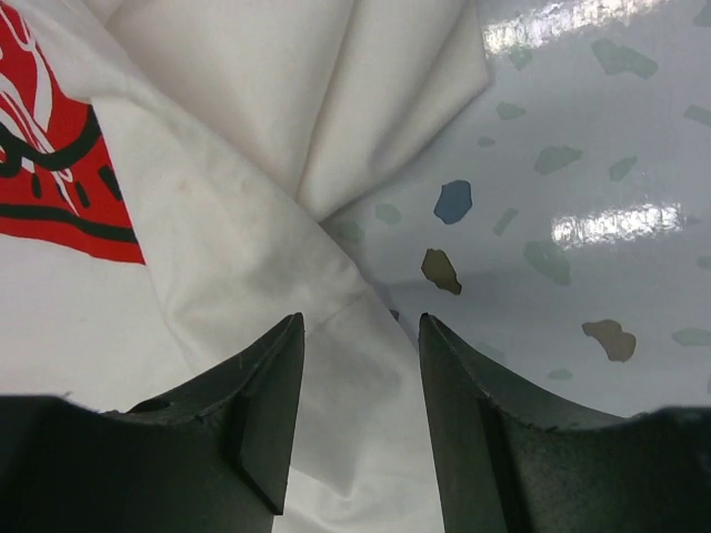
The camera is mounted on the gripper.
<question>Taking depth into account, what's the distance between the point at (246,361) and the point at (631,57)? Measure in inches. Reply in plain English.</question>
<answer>Taking depth into account, the point at (246,361) and the point at (631,57) are 5.2 inches apart.</answer>
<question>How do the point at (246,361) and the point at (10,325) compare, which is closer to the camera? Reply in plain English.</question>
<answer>Between the point at (246,361) and the point at (10,325), the one more in the foreground is the point at (246,361).</answer>
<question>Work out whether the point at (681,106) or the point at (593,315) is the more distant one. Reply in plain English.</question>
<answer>Between the point at (681,106) and the point at (593,315), the greater distance from the camera belongs to the point at (593,315).</answer>
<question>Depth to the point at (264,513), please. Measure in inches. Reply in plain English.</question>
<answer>The camera is separated from the point at (264,513) by 3.7 inches.</answer>
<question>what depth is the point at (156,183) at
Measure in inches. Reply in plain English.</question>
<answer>The distance between the lens and the point at (156,183) is 5.8 inches.</answer>
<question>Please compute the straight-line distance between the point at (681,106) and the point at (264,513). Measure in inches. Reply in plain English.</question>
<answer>Taking depth into account, the point at (681,106) and the point at (264,513) are 5.9 inches apart.</answer>
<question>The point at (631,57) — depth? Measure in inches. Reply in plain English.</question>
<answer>Looking through the camera, the point at (631,57) is about 4.8 inches away.</answer>
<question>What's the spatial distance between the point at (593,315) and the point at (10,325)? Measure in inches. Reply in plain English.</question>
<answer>As the crow flies, the point at (593,315) to the point at (10,325) is 11.4 inches.</answer>
